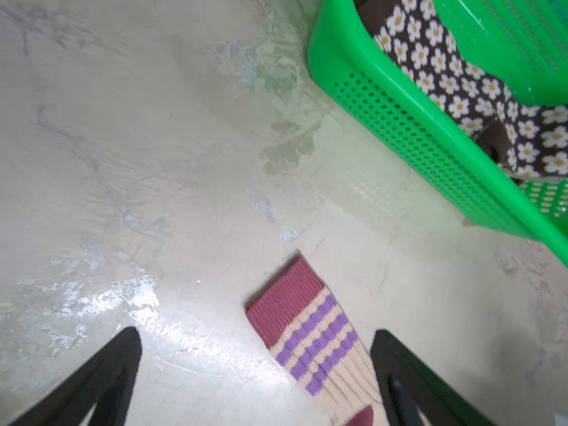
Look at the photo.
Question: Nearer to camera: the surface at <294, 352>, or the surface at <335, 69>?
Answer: The surface at <335, 69> sits closer.

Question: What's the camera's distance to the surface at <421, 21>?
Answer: Looks like 22.9 cm.

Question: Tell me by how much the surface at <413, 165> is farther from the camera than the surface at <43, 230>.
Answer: 10.9 cm, approximately.

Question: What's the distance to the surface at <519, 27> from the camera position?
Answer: Maybe 30.1 cm.

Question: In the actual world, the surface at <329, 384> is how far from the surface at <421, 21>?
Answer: Roughly 33.7 cm.

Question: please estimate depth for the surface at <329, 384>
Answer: 24.6 cm, roughly.

